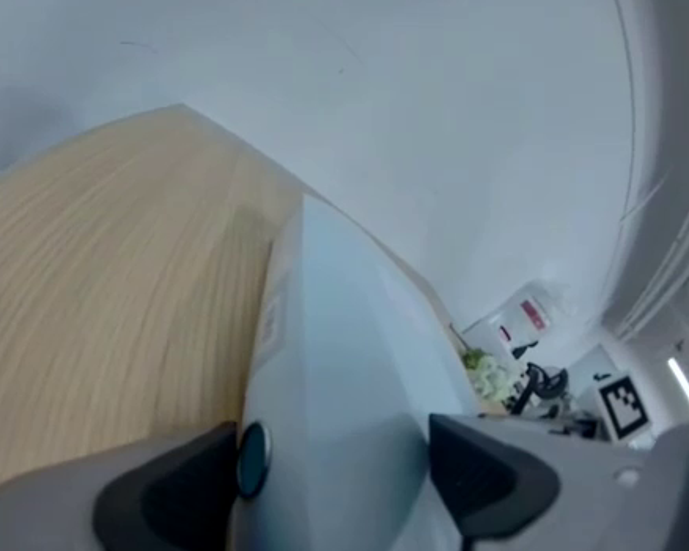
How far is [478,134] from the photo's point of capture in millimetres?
578

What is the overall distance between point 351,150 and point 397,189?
0.512 ft

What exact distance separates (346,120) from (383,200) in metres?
0.22

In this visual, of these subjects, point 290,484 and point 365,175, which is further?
point 365,175

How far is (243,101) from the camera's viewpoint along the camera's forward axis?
0.43 meters

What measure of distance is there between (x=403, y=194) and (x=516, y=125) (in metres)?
0.42

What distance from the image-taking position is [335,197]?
1.947 feet

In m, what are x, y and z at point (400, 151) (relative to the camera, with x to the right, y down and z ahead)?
(0.141, -0.311, 0.570)

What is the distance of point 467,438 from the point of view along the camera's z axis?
6.3cm

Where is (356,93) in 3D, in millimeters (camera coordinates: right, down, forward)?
(33, -421, 490)

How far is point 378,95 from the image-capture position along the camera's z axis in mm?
500

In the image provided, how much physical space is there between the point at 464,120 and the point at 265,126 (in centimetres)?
50.3

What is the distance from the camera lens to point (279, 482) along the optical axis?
52 millimetres

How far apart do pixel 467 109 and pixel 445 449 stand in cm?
75.0

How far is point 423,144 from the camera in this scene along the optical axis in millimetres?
569

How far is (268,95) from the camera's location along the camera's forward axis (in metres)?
0.44

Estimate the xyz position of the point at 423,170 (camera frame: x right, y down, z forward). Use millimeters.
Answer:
(210, -279, 604)

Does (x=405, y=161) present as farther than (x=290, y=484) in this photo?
Yes

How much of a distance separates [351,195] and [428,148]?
0.24 m

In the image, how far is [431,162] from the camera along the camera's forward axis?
597 millimetres
